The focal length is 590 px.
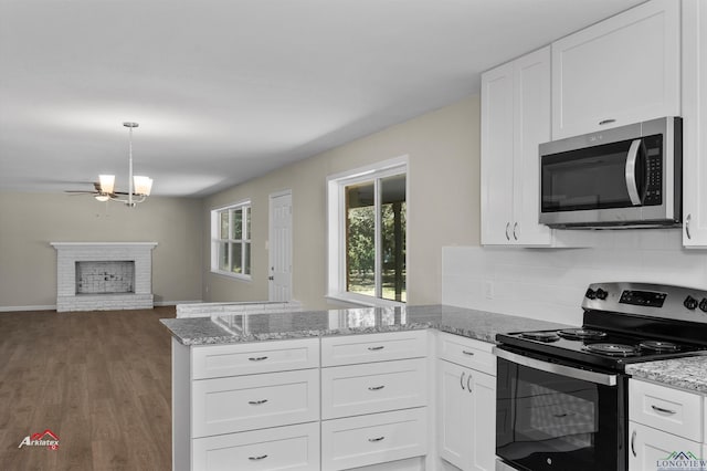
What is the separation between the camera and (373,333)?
3.12m

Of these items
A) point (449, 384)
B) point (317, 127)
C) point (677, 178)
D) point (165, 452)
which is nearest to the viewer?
point (677, 178)

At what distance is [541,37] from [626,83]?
21.5 inches

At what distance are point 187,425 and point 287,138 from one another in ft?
10.6

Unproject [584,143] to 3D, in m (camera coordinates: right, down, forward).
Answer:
(1.04, -0.41, 2.63)

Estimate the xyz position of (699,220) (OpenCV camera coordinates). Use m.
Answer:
(1.28, -0.06, 2.17)

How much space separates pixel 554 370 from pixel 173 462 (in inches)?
79.1

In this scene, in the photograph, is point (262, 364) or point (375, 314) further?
point (375, 314)

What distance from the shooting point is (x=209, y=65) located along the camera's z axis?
328 cm

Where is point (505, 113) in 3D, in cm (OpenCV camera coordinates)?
(82, -66, 317)

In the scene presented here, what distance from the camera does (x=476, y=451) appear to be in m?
2.92

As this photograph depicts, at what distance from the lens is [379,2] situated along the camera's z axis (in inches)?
95.8

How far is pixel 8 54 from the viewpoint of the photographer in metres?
3.08

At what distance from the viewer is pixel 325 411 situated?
9.77 feet

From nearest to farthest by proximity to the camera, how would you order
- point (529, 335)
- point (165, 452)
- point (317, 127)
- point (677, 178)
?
1. point (677, 178)
2. point (529, 335)
3. point (165, 452)
4. point (317, 127)

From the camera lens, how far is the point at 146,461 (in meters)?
3.60

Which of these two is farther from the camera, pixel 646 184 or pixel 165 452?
pixel 165 452

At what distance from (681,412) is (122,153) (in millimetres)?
5849

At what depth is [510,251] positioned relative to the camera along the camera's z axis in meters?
3.54

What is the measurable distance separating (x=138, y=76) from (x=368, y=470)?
2.60 m

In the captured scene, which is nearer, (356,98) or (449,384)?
(449,384)

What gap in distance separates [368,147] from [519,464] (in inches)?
132

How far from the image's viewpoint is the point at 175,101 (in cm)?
406
